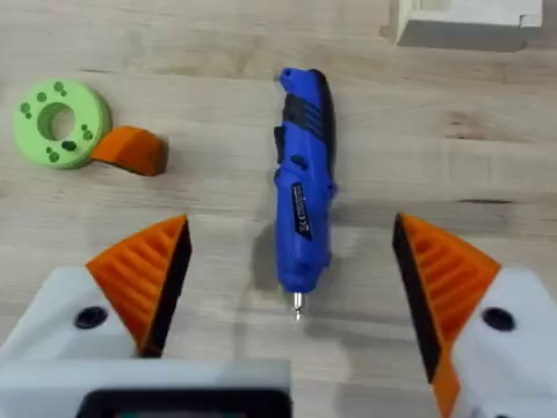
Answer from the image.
- Depth-wise, the surface at column 15, row 56 or the blue screwdriver near column 303, row 191: which comes first?
- the blue screwdriver near column 303, row 191
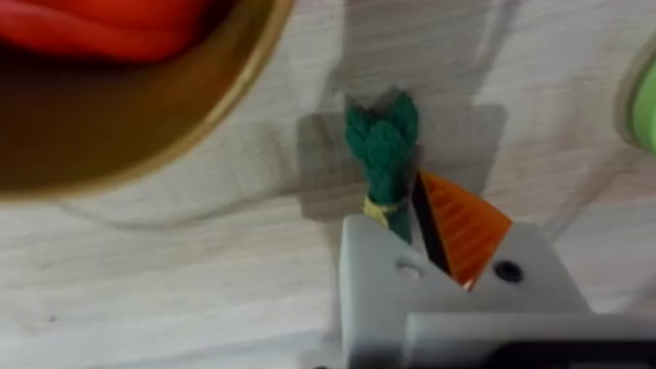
- Depth-wise, the surface at column 322, row 87 or the surface at column 548, row 173: which comes first?
- the surface at column 322, row 87
